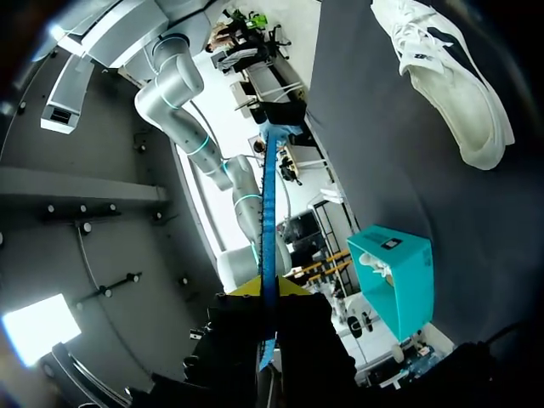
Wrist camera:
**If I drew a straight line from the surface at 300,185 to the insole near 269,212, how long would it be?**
approximately 318 centimeters

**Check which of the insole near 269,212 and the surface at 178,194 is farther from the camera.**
the surface at 178,194

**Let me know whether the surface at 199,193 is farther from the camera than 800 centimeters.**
nope

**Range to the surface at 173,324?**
approximately 206 centimeters

